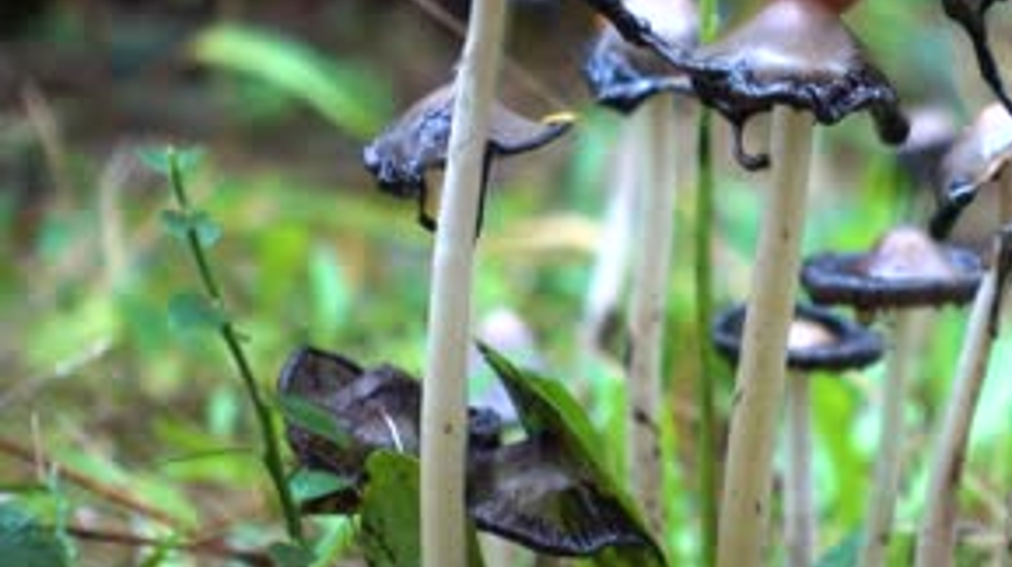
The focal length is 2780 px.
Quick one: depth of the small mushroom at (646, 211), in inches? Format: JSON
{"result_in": 17.5}
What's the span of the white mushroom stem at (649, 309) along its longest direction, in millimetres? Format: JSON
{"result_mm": 68}
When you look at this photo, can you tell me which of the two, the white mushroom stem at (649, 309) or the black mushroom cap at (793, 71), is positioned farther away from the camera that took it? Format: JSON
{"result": "white mushroom stem"}
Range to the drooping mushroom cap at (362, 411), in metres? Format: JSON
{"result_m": 0.386}
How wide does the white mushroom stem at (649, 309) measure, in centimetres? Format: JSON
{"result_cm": 0.5}
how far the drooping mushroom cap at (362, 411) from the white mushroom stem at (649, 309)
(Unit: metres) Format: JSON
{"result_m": 0.061}
